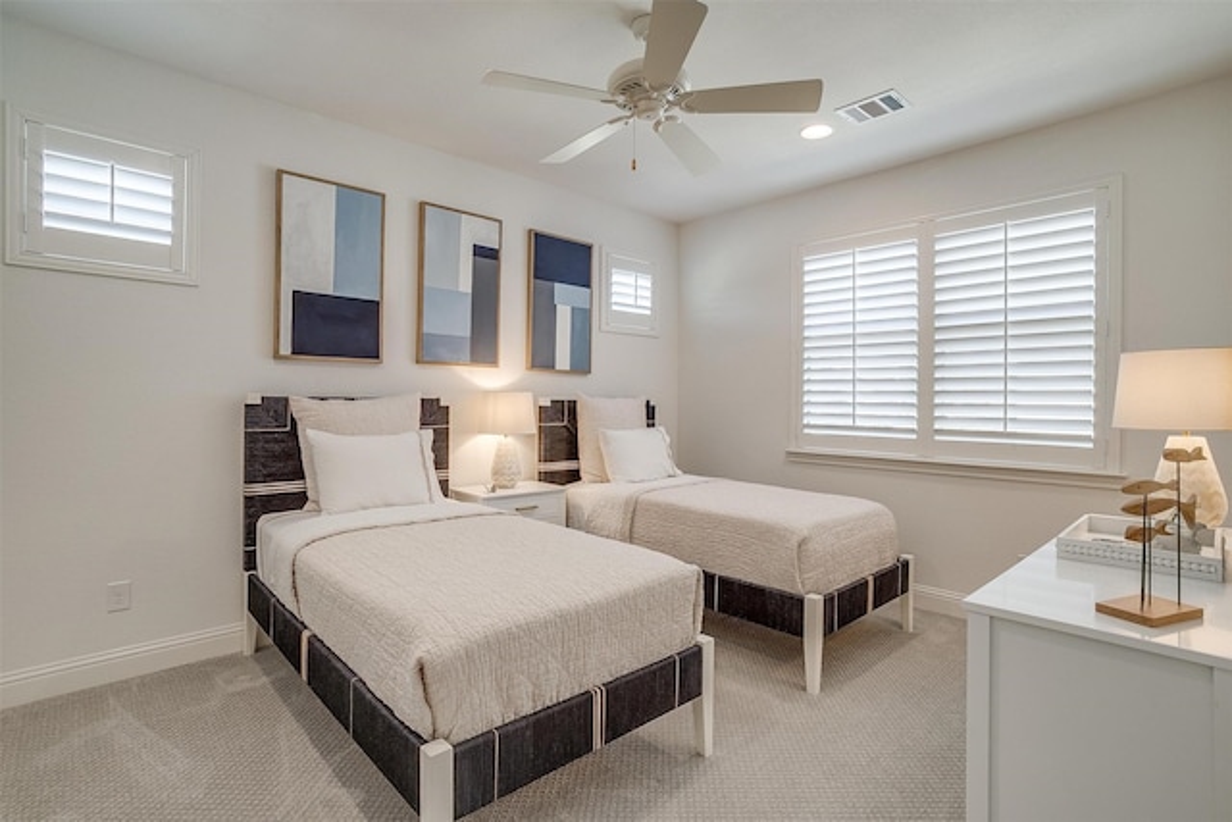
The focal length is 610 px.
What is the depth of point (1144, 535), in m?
1.360
